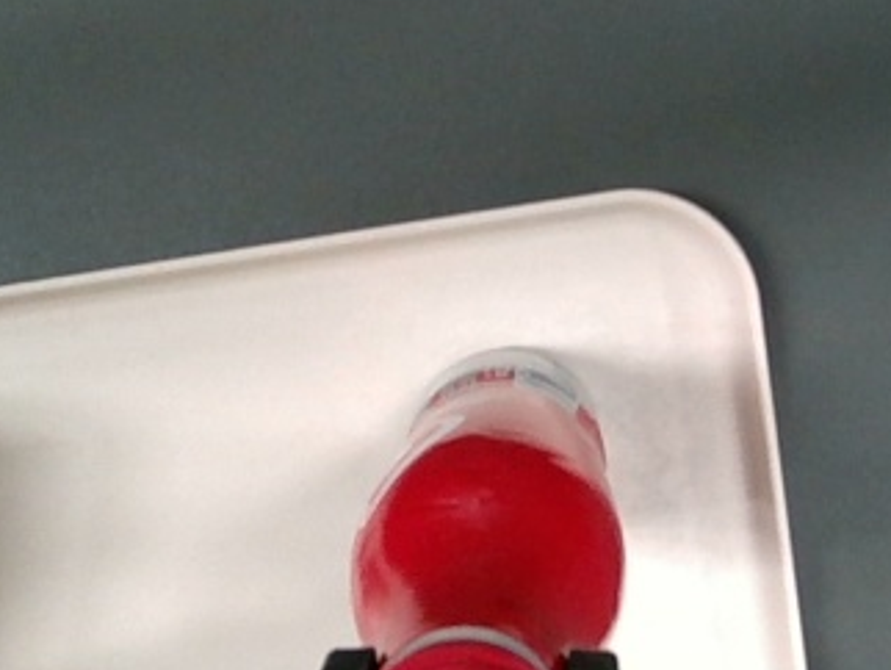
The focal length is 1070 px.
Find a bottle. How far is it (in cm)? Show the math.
Position in the image: (491, 538)
Edge pixels: (359, 625), (608, 631)
Size in pixels = √((608 - 359)² + (631 - 625)²) = 249 px
Physical size ≈ 3.9 cm
Depth = focal length × physical size / size in pixels = 1070 × 3.9 / 249 = 16.8 cm
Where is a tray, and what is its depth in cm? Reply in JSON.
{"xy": [139, 455], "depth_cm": 31.1}
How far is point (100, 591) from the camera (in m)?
0.313
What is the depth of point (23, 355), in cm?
31.2
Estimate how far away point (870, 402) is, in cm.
30.0
